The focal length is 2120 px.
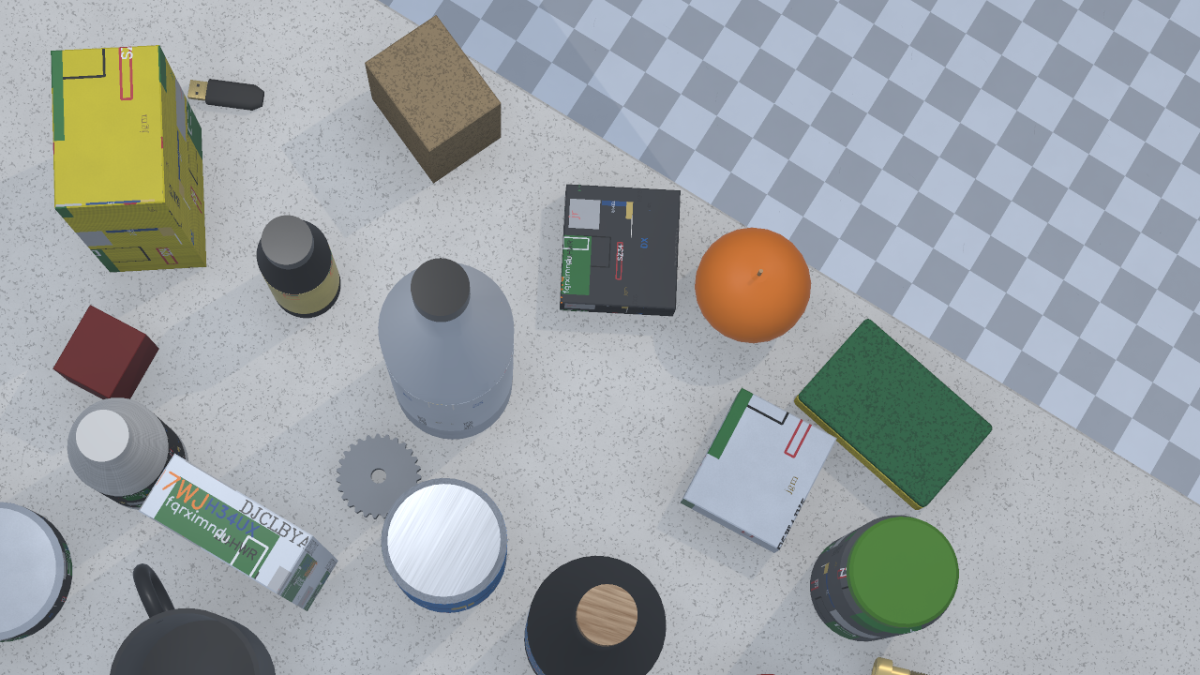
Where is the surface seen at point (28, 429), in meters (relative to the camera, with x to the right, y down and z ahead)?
(-0.364, 0.059, 1.352)

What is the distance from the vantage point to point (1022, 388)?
92.04 inches

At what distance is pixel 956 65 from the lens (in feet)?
7.88

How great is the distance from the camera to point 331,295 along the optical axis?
1.35 m

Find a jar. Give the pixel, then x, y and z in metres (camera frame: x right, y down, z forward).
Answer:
(884,579), at (0.162, 0.138, 1.212)

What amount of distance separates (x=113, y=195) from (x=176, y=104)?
0.323 feet

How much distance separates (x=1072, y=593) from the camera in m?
1.36

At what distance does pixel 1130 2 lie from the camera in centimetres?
242.4

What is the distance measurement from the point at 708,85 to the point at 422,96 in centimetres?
109.6

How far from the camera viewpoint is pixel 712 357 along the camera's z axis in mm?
1381

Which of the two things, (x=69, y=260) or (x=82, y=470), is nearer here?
(x=82, y=470)

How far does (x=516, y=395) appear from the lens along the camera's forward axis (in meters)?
1.37

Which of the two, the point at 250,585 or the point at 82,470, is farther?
the point at 250,585

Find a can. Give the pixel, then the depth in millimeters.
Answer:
(445, 545), 1242 millimeters

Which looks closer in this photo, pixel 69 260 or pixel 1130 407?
pixel 69 260

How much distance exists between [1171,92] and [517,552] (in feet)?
4.37

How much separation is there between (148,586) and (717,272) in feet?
1.30

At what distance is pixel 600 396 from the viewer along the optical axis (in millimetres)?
1373

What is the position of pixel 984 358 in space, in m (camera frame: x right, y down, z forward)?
(0.425, 0.023, 2.342)
